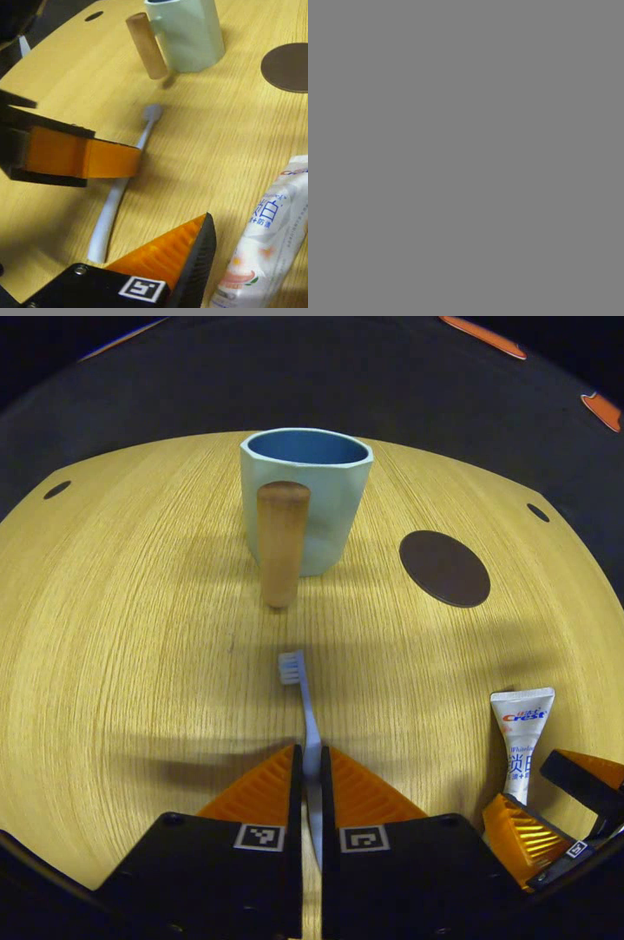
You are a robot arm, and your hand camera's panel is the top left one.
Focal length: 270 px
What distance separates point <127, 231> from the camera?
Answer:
0.216 meters
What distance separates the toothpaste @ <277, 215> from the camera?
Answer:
0.130 meters
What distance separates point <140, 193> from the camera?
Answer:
0.231 meters
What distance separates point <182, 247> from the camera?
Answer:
0.122 meters
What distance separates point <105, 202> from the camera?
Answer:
0.242 meters
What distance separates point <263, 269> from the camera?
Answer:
0.121 meters
